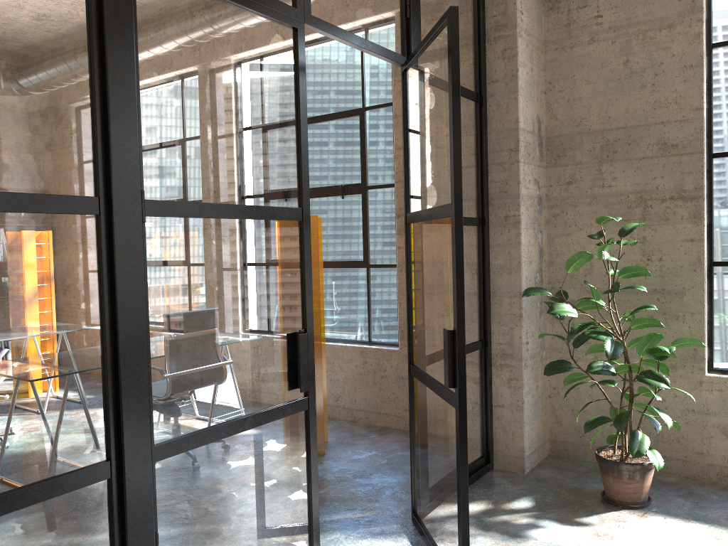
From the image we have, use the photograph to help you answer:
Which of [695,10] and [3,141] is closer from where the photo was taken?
[3,141]

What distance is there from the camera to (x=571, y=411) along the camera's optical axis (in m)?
4.11

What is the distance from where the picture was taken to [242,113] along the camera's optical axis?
2248 millimetres

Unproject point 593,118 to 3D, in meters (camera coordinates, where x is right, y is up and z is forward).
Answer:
(1.44, 0.97, 3.95)

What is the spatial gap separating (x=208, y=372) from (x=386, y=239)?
9.79 ft

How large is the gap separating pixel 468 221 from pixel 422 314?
3.24 ft

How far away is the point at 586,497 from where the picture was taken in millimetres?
3485

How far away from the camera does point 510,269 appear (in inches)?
151

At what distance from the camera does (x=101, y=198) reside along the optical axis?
1.78m

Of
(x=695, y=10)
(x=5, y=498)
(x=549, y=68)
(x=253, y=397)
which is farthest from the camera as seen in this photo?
(x=549, y=68)

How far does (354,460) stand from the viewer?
165 inches

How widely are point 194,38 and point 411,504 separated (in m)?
2.41

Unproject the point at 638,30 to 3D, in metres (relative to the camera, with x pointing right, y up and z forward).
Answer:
(1.64, 1.45, 3.77)

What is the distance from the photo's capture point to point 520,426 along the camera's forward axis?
3860 millimetres

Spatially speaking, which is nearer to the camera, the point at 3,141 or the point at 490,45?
the point at 3,141

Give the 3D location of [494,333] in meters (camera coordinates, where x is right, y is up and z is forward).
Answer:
(0.81, -0.38, 3.93)

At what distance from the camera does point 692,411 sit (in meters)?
3.70

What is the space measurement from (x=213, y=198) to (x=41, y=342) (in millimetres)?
730

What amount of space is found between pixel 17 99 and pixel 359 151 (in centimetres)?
360

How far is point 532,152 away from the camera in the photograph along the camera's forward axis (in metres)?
3.94

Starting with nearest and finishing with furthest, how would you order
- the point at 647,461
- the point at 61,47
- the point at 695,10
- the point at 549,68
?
the point at 61,47
the point at 647,461
the point at 695,10
the point at 549,68

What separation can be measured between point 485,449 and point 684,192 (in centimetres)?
194
